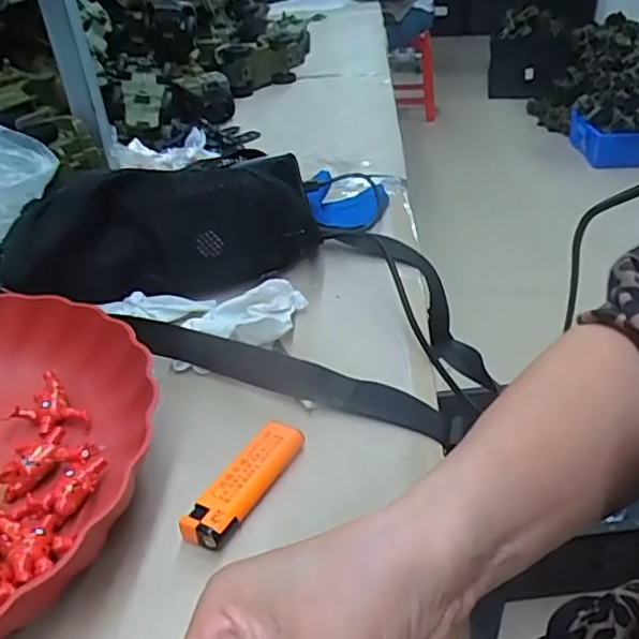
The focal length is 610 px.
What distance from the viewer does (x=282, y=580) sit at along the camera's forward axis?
0.203m

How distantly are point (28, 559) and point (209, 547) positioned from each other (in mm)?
78

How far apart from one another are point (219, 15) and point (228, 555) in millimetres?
1486

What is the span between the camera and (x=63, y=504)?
30.4cm

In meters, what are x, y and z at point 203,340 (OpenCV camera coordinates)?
(-0.075, 0.013, 0.394)

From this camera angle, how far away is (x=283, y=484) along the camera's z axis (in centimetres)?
32.0

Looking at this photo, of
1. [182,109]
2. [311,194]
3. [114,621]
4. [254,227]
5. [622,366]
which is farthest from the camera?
[182,109]

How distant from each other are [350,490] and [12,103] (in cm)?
74.9

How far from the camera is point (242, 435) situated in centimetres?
36.4

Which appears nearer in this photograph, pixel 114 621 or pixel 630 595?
pixel 114 621

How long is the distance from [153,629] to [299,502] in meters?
0.089

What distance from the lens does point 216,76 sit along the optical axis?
0.998 metres

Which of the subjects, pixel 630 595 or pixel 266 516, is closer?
pixel 266 516

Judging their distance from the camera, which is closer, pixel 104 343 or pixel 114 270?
pixel 104 343

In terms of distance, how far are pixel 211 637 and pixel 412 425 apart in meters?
0.186

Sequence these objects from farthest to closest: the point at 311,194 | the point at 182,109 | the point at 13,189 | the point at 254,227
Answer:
the point at 182,109 → the point at 311,194 → the point at 254,227 → the point at 13,189

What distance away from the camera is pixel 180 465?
33.9 centimetres

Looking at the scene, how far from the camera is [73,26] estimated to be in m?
0.726

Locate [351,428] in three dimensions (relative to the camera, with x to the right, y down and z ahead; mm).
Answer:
(19, 64, 360)

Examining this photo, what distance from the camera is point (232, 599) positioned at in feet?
0.673

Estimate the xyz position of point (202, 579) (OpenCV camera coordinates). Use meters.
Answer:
(-0.053, 0.118, 0.279)

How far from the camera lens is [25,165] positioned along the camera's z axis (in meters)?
0.445

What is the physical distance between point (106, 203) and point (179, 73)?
647 millimetres
